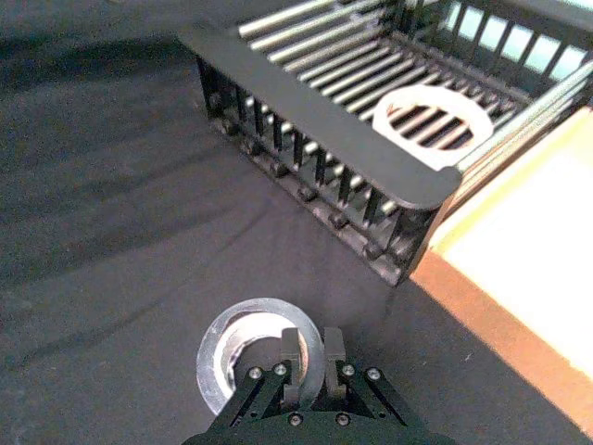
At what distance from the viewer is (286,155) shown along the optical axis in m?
0.272

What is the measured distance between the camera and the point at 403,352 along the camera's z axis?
0.205m

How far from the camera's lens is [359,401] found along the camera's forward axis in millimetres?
146

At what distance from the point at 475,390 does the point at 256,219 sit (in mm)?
171

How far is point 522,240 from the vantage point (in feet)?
0.825

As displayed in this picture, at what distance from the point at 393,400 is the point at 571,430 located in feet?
0.367

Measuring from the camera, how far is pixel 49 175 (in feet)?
0.939

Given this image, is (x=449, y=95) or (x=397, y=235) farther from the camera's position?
(x=449, y=95)

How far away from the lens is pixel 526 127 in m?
0.225

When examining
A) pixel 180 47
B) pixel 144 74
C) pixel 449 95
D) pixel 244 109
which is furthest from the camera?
pixel 180 47

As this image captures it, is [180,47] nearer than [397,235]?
No

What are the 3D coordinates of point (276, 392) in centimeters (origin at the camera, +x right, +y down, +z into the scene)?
(-0.9, 6.6, 14.6)

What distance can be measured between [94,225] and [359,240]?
0.187 m

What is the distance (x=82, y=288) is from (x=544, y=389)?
271mm

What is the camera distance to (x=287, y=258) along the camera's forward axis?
243 millimetres

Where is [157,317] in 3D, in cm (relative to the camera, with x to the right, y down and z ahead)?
(-8.4, 5.3, 21.6)

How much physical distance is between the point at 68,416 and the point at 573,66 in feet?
1.672

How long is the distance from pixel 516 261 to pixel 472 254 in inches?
1.14

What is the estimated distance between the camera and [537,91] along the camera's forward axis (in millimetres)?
320

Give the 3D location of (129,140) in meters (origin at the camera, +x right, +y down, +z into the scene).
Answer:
(-0.146, -0.076, 0.313)

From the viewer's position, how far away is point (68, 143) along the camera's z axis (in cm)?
31.0

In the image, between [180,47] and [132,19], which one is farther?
[132,19]

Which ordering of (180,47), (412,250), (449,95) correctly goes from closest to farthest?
(412,250), (449,95), (180,47)
